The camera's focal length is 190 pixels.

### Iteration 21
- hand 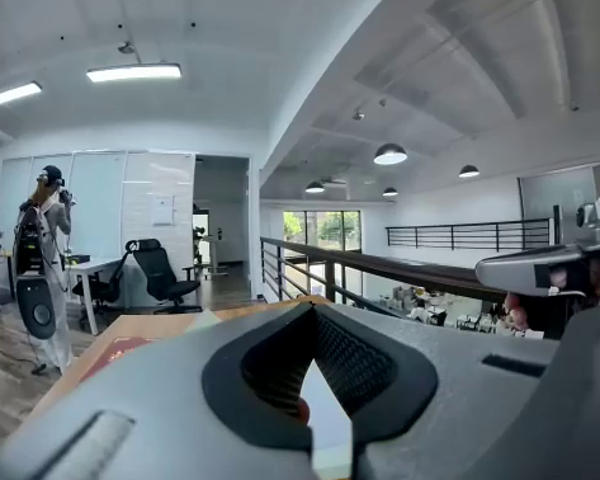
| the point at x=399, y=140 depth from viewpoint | 4.27 metres |
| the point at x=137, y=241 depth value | 2.14 metres |

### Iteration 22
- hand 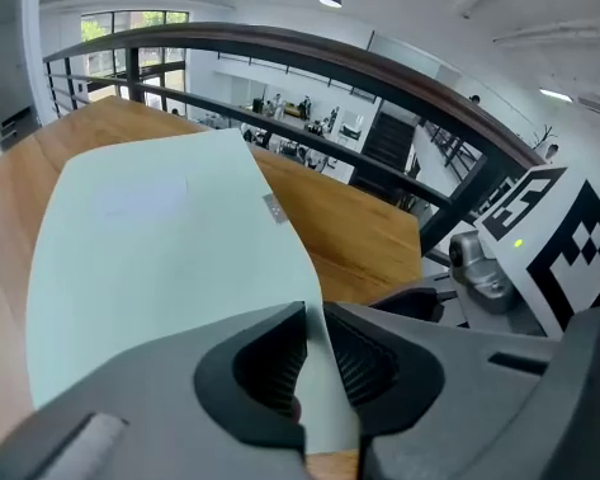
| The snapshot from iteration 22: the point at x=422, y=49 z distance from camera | 3.03 metres |
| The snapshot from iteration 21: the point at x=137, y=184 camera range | 2.31 metres |
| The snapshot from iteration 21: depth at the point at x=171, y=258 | 2.55 metres |
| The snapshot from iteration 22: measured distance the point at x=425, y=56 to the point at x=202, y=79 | 7.25 metres |
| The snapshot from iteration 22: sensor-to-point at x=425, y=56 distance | 3.18 metres |
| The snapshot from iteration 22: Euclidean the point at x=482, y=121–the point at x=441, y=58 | 6.49 metres |
